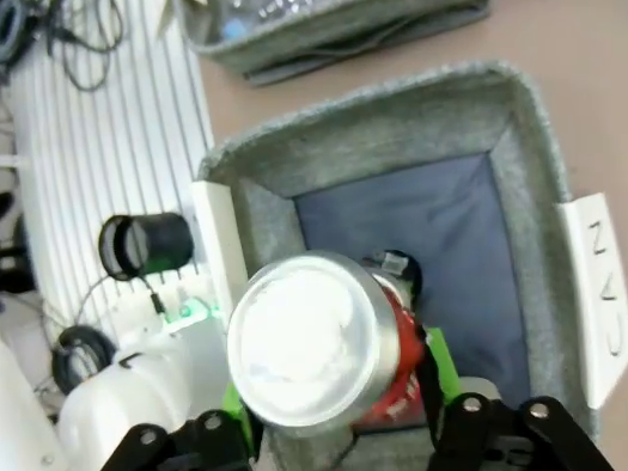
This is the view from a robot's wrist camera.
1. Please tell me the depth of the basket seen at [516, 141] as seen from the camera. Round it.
11 inches
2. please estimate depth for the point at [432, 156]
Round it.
13 inches
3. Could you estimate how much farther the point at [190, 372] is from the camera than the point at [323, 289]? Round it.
13 inches
